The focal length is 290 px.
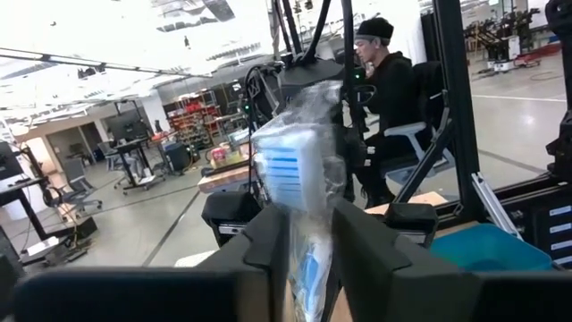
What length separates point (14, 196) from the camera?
3.34 m

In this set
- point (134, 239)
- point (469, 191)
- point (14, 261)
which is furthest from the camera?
point (134, 239)

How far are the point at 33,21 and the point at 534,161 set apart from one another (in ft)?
19.34

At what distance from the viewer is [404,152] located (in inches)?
82.46

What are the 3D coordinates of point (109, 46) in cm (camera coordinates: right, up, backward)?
(-279.5, 182.6, -448.5)

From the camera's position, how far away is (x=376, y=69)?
81.30 inches

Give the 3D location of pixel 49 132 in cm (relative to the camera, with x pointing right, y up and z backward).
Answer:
(-394.0, 50.7, -472.7)

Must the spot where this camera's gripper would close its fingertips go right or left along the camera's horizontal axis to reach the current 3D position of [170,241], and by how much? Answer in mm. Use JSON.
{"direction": "left", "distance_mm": 1391}

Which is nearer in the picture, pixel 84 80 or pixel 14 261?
pixel 14 261

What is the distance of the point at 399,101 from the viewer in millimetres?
1996

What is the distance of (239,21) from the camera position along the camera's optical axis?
16.510 feet

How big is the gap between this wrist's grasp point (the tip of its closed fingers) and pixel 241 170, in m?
1.77

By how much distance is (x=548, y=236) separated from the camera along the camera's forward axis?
67.1 cm

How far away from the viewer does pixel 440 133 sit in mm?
623

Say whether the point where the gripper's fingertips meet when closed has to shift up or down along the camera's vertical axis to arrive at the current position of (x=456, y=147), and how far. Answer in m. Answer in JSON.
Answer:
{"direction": "up", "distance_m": 0.054}

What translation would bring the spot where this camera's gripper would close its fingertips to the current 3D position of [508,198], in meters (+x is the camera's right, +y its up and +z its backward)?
(0.528, -0.065, -0.589)

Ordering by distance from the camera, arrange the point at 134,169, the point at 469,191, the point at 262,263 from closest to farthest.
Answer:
1. the point at 262,263
2. the point at 469,191
3. the point at 134,169

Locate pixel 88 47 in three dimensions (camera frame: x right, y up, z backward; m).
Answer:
(-2.961, 1.714, -4.238)

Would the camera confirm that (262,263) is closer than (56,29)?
Yes

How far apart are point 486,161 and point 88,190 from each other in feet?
20.25

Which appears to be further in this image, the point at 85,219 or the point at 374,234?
the point at 85,219

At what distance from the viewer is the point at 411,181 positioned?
650 millimetres

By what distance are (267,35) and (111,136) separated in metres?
3.42

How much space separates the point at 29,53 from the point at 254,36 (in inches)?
125.49

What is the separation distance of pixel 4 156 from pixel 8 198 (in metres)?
0.48

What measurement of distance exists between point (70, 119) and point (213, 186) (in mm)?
4637

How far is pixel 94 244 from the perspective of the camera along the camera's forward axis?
383.5cm
